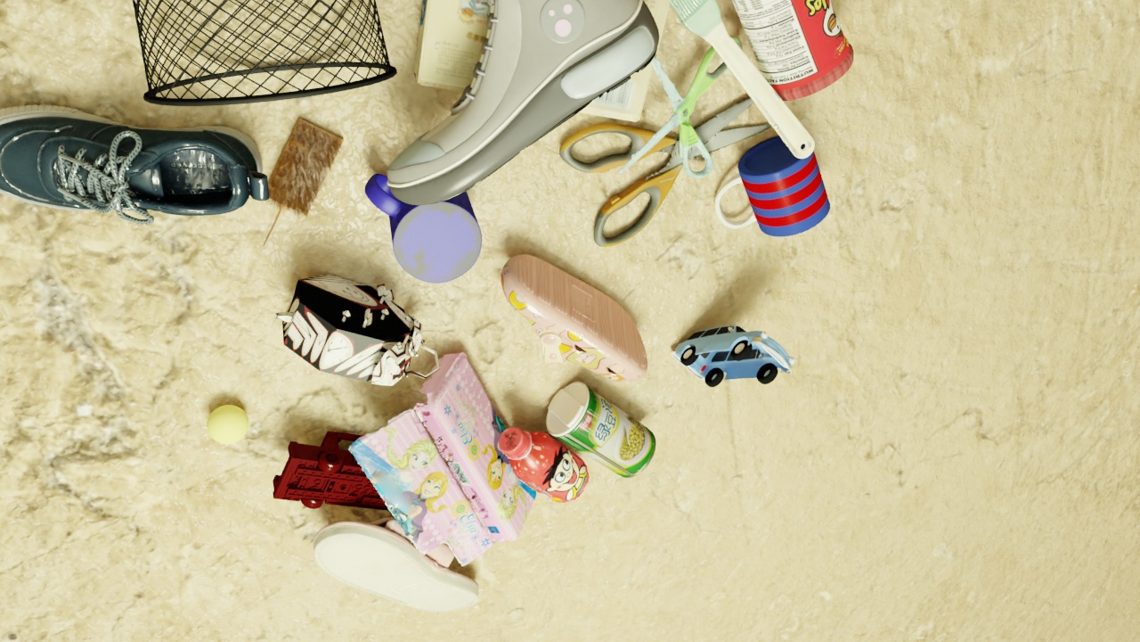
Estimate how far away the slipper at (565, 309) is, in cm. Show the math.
Edge pixels: (501, 283), (647, 363)
Real size across the line of sight ≈ 17.5 cm
Size in the image = sqrt((647 - 501)^2 + (363 - 283)^2) = 166 px
Focal length ≈ 820 px
Depth = focal length * real size / size in the image = 820 * 17.5 / 166 = 86.4 cm
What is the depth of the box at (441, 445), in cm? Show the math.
Edge pixels: (422, 384), (519, 532)
Real size across the line of sight ≈ 19.3 cm
Size in the image = sqrt((519 - 422)^2 + (532 - 384)^2) = 177 px
Depth = focal length * real size / size in the image = 820 * 19.3 / 177 = 89.4 cm
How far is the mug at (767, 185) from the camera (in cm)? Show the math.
Edge pixels: (714, 203), (829, 204)
Real size across the line of sight ≈ 11.9 cm
Size in the image = sqrt((829 - 714)^2 + (204 - 203)^2) = 115 px
Depth = focal length * real size / size in the image = 820 * 11.9 / 115 = 84.9 cm
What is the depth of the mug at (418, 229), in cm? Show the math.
Edge pixels: (367, 196), (468, 196)
Real size across the line of sight ≈ 9.4 cm
Size in the image = 468 - 367 = 101 px
Depth = focal length * real size / size in the image = 820 * 9.4 / 101 = 76.3 cm
